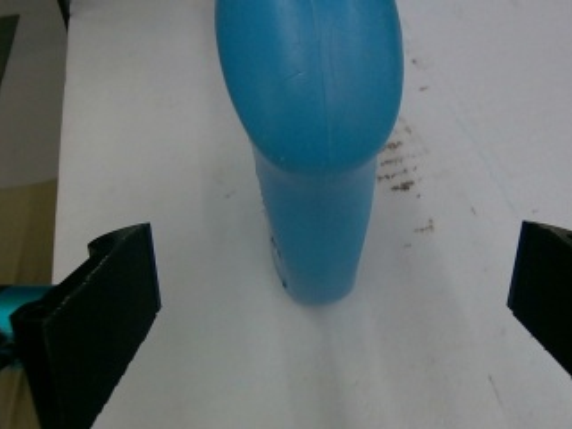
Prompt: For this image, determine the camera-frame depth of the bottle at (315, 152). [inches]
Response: 3.9 inches

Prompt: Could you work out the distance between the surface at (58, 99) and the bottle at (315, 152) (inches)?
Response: 52.8 inches

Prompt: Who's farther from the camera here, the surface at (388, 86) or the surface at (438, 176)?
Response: The surface at (438, 176)

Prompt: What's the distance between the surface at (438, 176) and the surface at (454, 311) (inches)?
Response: 3.7 inches

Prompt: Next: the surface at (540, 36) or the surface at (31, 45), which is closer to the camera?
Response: The surface at (540, 36)

